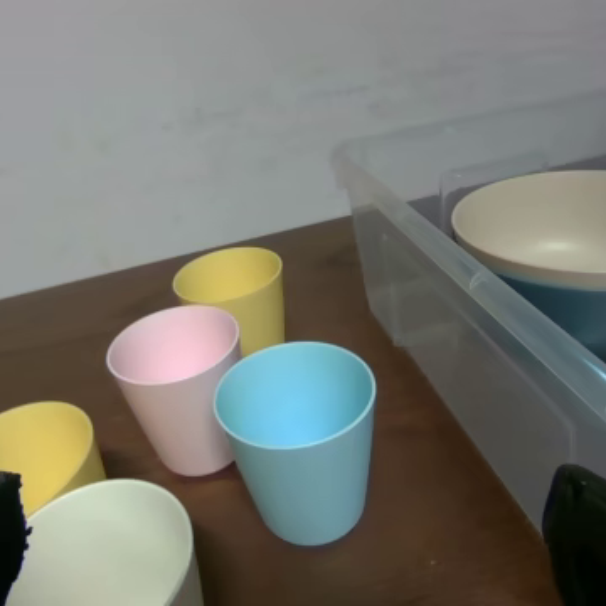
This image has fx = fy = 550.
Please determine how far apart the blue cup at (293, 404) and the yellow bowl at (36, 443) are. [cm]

14 cm

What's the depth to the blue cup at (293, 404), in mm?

299 mm

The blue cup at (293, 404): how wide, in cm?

6 cm

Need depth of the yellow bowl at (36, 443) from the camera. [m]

0.28 m

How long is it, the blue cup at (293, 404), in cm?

10 cm

